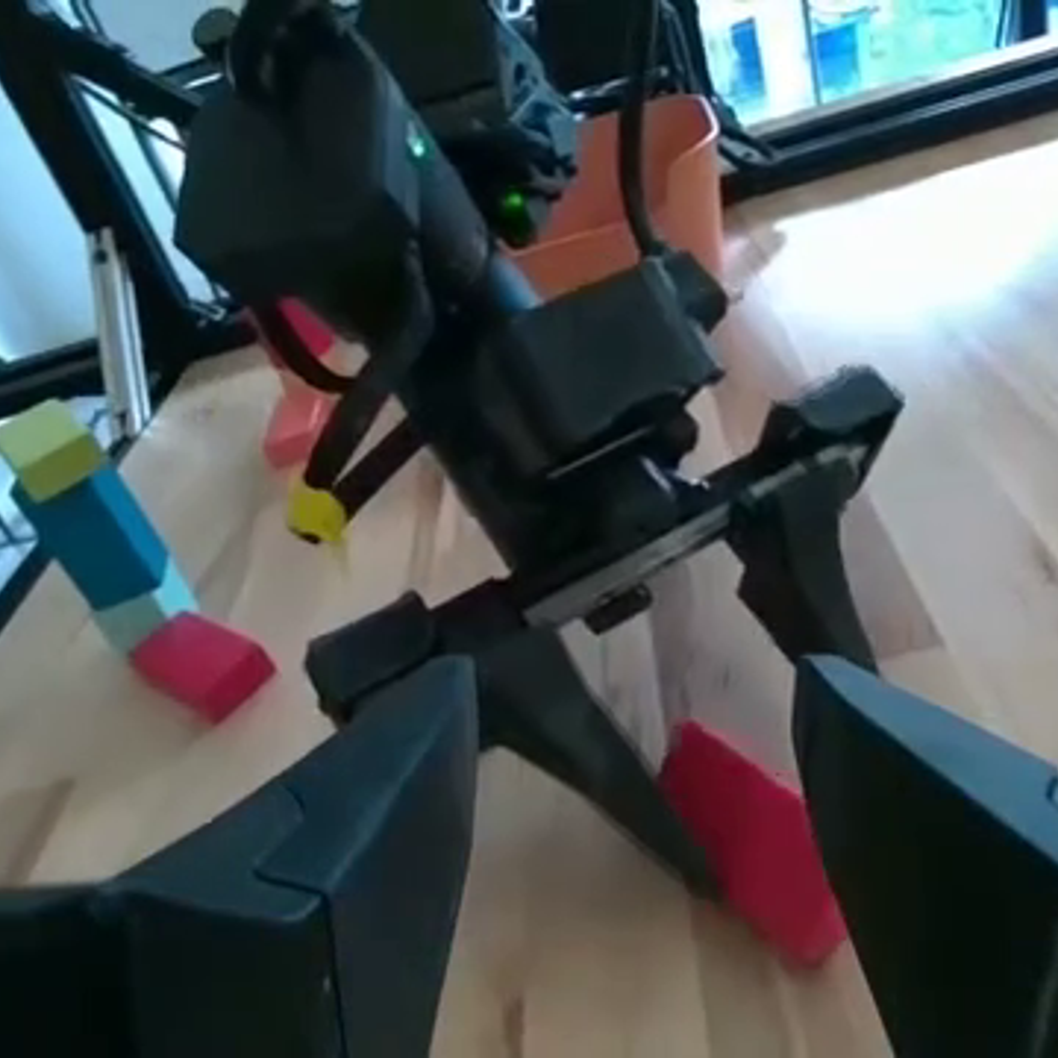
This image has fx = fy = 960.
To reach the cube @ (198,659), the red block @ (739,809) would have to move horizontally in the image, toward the left.
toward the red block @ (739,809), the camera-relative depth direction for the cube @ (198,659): closer
